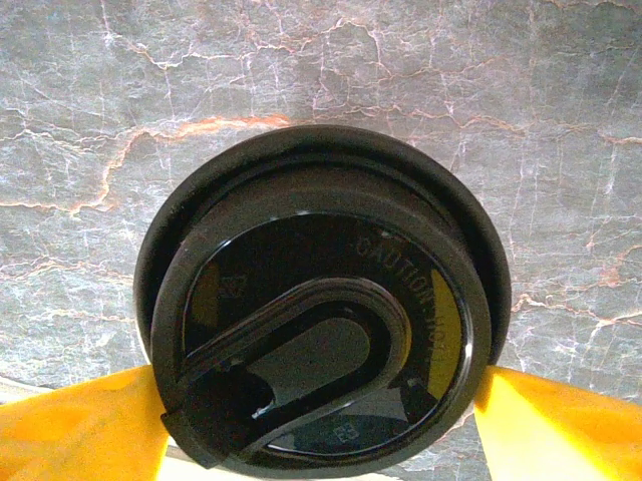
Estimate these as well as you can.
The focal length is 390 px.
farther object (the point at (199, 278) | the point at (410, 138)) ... The point at (410, 138).
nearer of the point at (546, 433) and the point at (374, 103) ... The point at (546, 433).
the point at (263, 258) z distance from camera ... 7.8 cm.
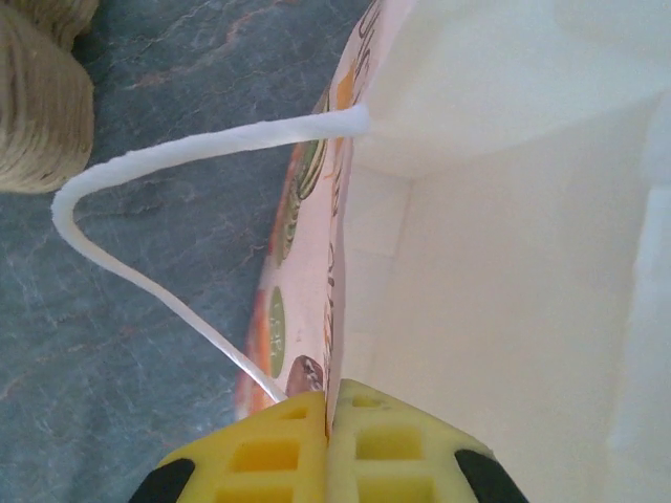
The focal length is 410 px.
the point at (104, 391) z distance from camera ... 33.9 cm.
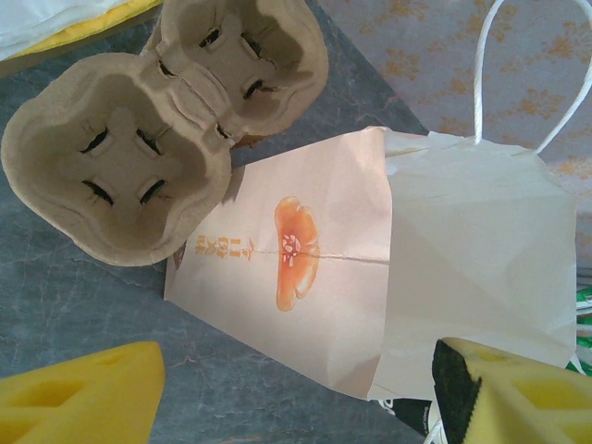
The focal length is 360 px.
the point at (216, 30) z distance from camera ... 26.0 cm.
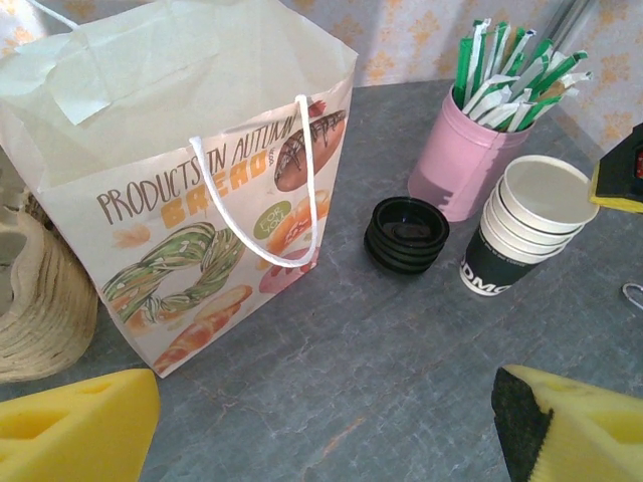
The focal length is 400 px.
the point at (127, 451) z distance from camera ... 8.3 cm.
